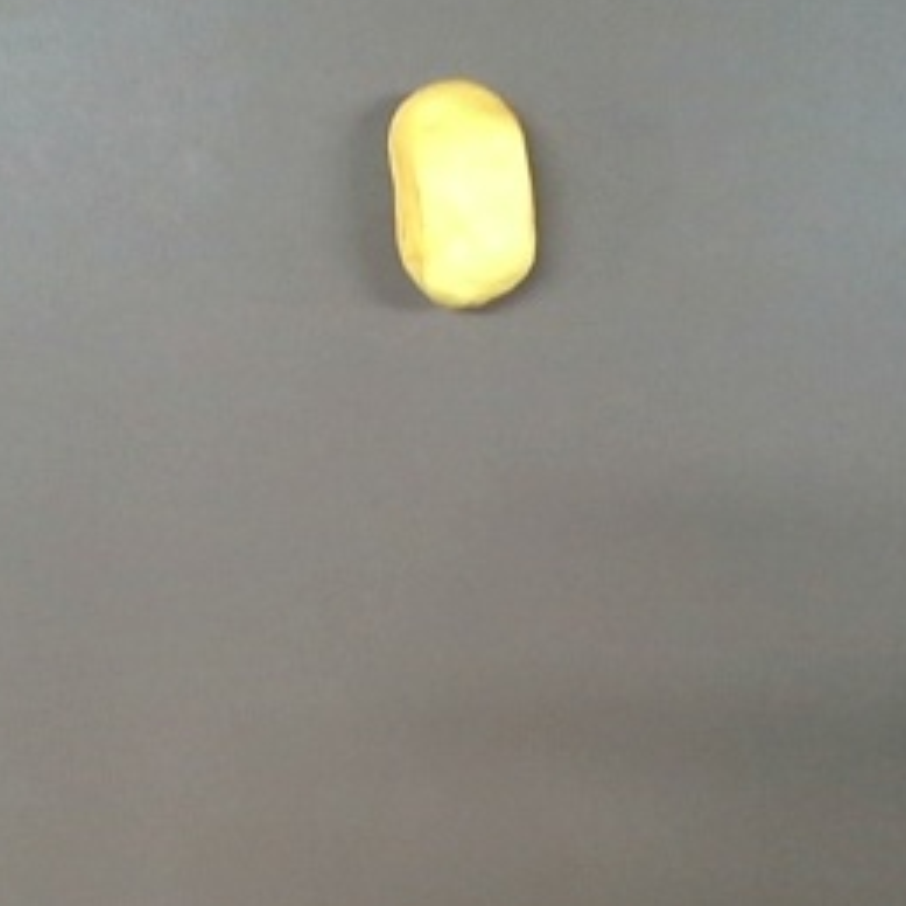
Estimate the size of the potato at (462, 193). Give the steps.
Physical size ≈ 9.1 cm
Edges: (452, 82), (473, 305)
Size in the image = √((473 - 452)² + (305 - 82)²) = 224 px
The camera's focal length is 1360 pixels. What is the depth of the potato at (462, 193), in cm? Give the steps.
Distance from the camera = focal length × physical size / size in the image = 1360 × 9.1 / 224 = 55.2 cm
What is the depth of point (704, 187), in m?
0.606
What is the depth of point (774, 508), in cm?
64.1
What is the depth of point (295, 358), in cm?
63.4
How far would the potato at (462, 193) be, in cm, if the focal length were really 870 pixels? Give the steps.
Distance from the camera = focal length × physical size / size in the image = 870 × 9.1 / 224 = 35.3 cm
